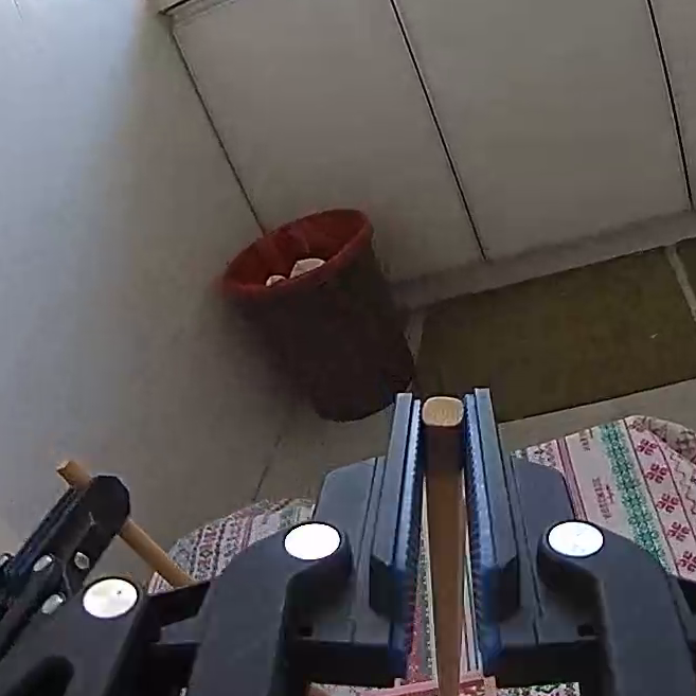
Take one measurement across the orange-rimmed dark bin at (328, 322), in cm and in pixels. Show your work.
Real size ≈ 22.6 cm
Edge pixels: (276, 357), (383, 276)
Size in the image = √((383 − 276)² + (357 − 276)²) = 134 px
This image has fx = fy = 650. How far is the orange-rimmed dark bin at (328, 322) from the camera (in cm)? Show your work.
Distance from the camera = focal length × real size ÷ size in the image = 650 × 22.6 ÷ 134 = 109.6 cm
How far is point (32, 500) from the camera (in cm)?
56.6
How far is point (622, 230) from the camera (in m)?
1.19
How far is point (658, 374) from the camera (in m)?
0.95
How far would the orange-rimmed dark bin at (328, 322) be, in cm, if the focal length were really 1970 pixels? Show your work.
Distance from the camera = focal length × real size ÷ size in the image = 1970 × 22.6 ÷ 134 = 332.3 cm
